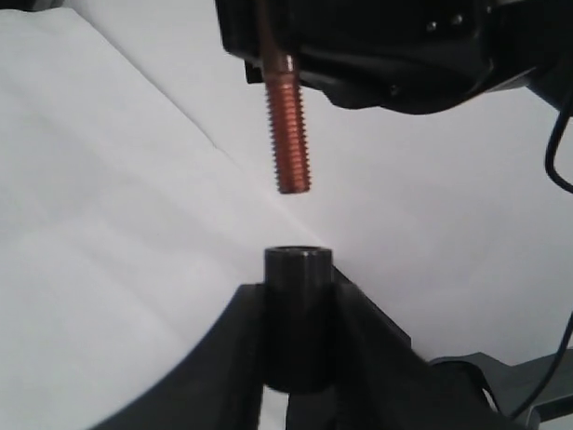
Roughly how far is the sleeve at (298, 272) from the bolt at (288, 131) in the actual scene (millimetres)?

Approx. 34 millimetres

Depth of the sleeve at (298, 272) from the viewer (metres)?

Approx. 0.11 metres

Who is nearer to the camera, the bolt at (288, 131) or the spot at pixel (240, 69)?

The bolt at (288, 131)

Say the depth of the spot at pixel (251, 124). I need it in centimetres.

Approx. 76 centimetres

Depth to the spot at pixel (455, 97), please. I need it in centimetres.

Approx. 14 centimetres

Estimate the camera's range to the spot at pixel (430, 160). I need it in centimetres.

Approx. 68 centimetres

